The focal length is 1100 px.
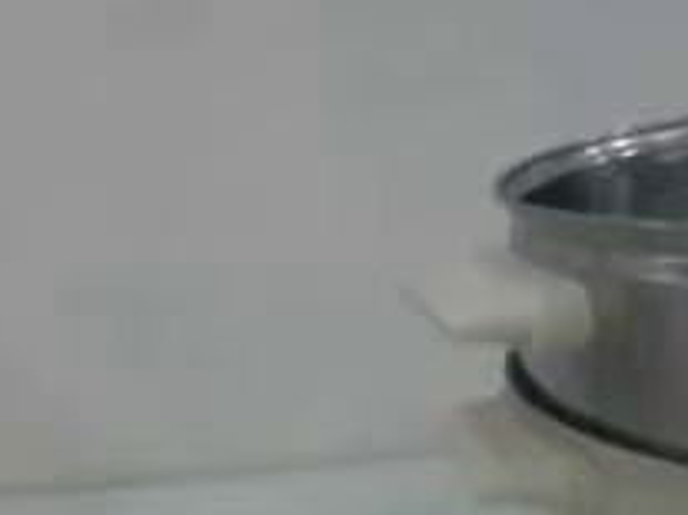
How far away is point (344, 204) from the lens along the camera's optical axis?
28.61 inches

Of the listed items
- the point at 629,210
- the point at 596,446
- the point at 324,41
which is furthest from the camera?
the point at 324,41

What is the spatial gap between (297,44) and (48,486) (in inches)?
13.65

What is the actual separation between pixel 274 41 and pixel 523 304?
0.377 metres

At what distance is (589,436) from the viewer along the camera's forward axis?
0.378m

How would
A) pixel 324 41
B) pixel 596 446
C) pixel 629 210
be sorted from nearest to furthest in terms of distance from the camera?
pixel 596 446, pixel 629 210, pixel 324 41

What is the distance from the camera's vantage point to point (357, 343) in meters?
0.743

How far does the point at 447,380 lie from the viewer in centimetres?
74.7

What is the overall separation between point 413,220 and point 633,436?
372 millimetres

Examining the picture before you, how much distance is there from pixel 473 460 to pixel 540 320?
7.4cm

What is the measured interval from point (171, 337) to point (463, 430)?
1.080 ft

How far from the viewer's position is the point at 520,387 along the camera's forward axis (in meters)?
0.416

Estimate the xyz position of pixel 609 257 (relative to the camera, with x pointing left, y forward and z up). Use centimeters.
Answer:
(-8.0, 36.5, -0.1)

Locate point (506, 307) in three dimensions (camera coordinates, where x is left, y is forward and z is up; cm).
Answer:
(-5.1, 37.8, -1.7)

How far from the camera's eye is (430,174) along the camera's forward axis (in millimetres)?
725

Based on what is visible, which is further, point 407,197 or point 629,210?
point 407,197

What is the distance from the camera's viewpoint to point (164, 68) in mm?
709

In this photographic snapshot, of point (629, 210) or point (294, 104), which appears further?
point (294, 104)

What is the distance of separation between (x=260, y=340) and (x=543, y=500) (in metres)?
0.366

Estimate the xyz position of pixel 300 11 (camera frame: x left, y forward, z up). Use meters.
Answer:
(0.030, 0.705, 0.152)

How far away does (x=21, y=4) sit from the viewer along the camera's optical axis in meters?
0.701

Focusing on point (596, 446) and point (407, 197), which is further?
point (407, 197)

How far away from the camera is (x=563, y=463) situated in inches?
15.56
